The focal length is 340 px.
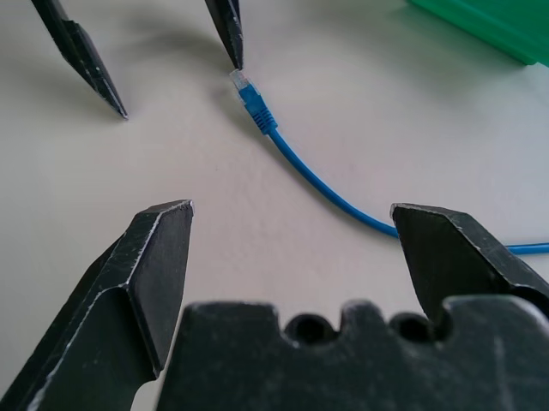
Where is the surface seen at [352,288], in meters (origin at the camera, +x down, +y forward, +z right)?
(0.041, 0.166, 0.041)

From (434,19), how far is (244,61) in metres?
0.143

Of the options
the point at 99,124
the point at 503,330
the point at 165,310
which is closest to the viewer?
the point at 503,330

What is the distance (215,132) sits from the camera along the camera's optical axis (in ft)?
0.656

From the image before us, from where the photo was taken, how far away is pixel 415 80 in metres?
0.220

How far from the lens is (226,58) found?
21.9cm

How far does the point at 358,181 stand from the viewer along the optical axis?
0.190 metres

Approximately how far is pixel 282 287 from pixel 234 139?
3.54 inches

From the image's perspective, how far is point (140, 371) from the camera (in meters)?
0.066

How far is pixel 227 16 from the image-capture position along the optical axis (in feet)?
0.629

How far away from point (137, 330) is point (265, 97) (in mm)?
175

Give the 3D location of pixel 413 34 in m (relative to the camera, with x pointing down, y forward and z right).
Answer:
(-0.121, 0.235, 0.102)

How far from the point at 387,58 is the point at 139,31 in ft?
0.551

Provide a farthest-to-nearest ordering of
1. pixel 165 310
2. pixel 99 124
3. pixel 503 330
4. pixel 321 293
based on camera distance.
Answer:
1. pixel 99 124
2. pixel 321 293
3. pixel 165 310
4. pixel 503 330

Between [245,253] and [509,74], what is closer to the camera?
[245,253]

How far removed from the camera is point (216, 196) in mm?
185

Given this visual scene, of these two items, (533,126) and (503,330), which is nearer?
(503,330)

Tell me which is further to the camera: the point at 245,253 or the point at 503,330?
the point at 245,253

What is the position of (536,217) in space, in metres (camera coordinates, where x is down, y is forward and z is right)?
(0.007, 0.183, 0.147)

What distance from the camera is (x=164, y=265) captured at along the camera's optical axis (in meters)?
0.075

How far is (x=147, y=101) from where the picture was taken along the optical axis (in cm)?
20.6

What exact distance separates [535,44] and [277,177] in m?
0.179

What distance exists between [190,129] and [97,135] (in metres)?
0.054
